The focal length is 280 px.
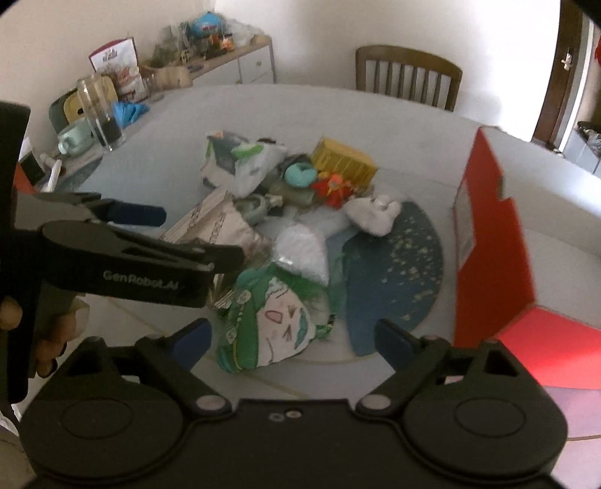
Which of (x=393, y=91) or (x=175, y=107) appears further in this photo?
(x=393, y=91)

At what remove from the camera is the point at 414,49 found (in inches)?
33.07

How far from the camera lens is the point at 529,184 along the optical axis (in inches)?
12.60

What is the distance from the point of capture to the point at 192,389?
2.37 inches

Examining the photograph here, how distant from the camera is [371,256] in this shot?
26.0 centimetres

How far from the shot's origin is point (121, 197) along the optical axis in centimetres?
36.0

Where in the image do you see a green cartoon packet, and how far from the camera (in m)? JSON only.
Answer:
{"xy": [271, 324], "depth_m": 0.183}

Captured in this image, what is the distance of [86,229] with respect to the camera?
4.27 inches

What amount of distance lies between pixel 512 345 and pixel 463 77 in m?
1.228

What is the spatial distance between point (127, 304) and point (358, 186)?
282 mm

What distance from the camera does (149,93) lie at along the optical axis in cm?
64.8

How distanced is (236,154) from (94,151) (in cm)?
46.9

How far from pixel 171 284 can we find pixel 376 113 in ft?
1.586

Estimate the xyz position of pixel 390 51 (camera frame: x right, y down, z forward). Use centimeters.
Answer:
(39.1, -83.6, 86.6)

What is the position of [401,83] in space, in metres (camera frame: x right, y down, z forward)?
(0.463, -0.748, 0.975)

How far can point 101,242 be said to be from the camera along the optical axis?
0.104 metres

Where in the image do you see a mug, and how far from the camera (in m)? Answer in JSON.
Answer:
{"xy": [75, 137], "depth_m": 0.454}

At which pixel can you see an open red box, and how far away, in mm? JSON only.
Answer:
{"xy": [488, 233], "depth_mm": 175}

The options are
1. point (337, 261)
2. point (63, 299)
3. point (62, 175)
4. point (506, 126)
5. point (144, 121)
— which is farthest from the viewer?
point (506, 126)

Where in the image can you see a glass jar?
(101, 113)

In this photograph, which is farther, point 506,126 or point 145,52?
point 506,126
